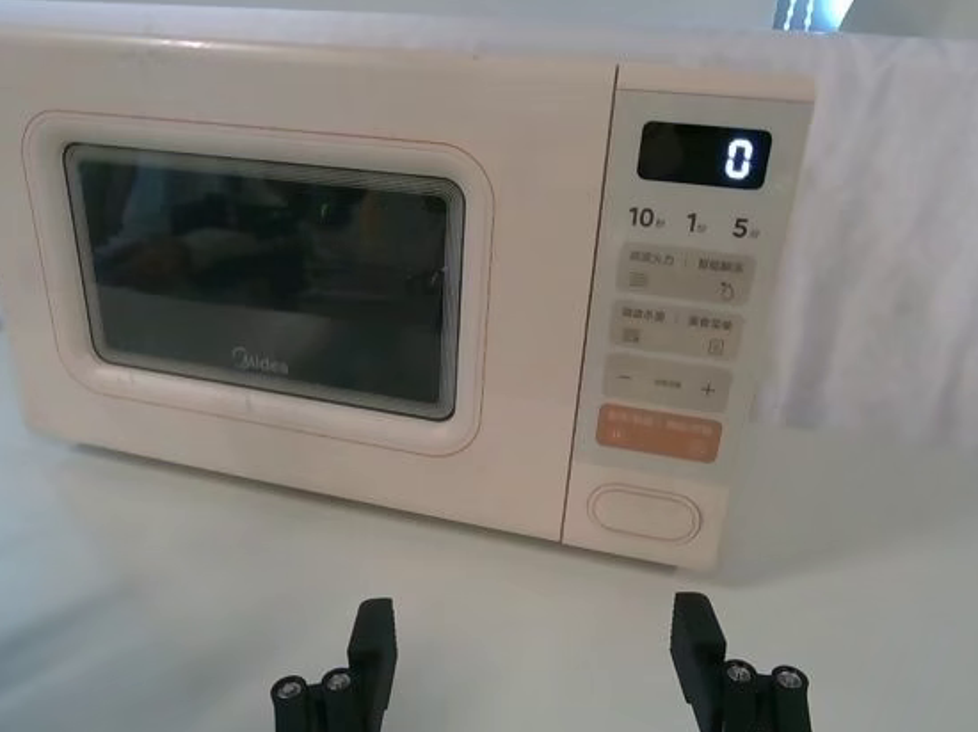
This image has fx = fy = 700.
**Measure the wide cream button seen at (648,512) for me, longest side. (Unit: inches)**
2.3 in

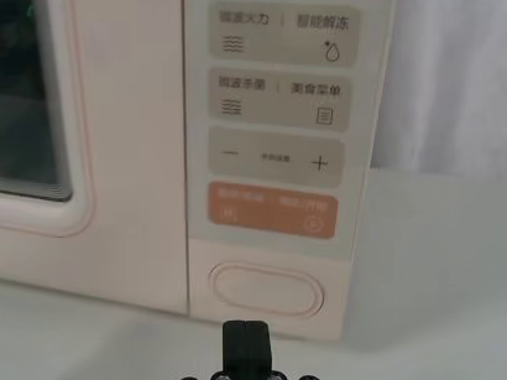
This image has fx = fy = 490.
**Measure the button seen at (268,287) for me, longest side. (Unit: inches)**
2.2 in

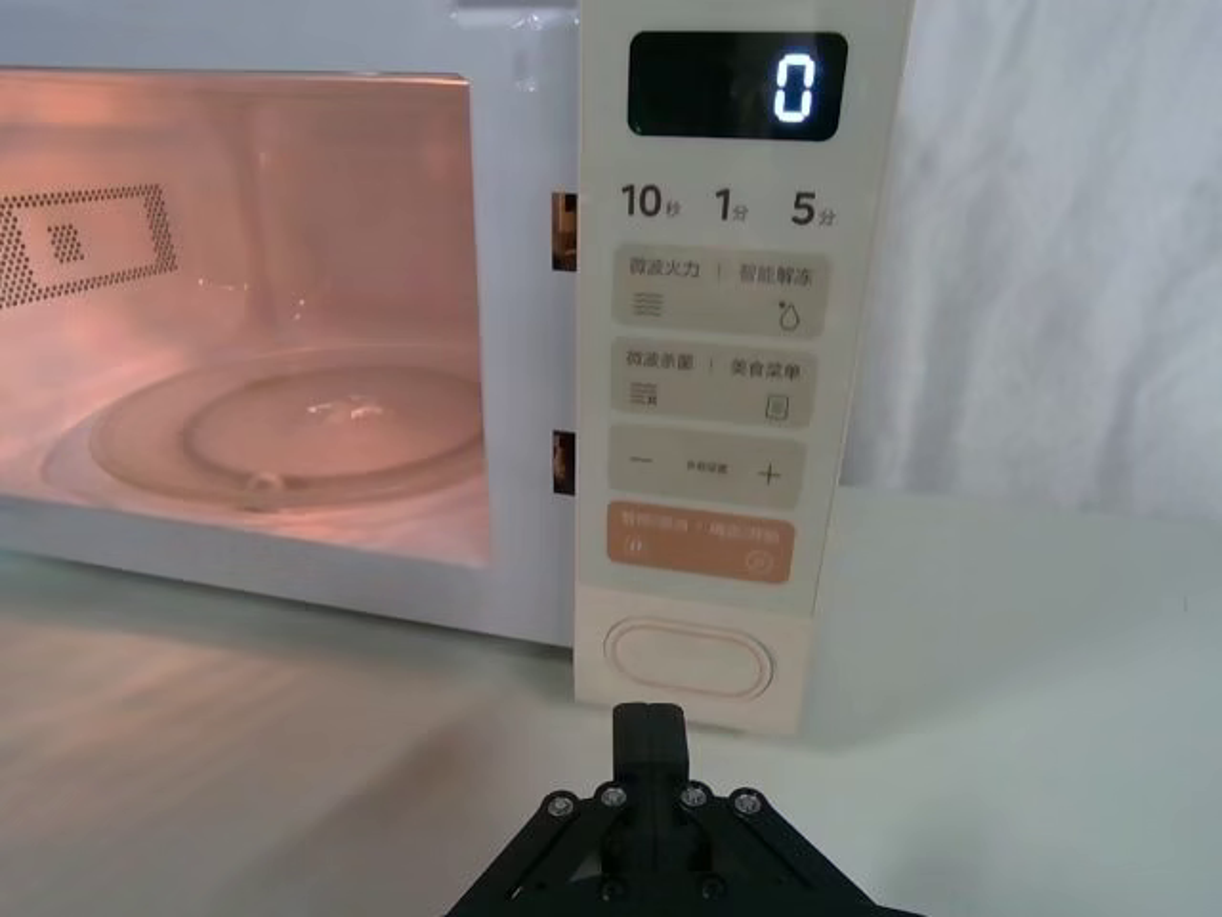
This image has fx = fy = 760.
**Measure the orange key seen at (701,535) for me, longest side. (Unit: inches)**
2.3 in

